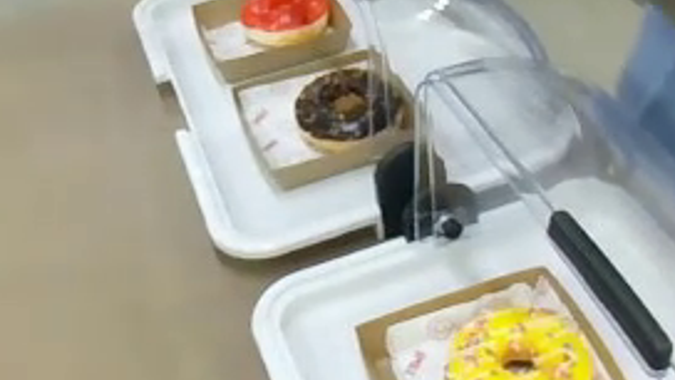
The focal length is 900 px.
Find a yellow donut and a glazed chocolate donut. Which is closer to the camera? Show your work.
Yellow donut: pixel (522, 366), depth ~ 55.1 cm
Glazed chocolate donut: pixel (351, 105), depth ~ 76.8 cm
Depths: 55.1 < 76.8
Closer: yellow donut
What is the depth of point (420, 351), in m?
0.598
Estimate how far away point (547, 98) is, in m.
0.506
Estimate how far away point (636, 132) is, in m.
0.491
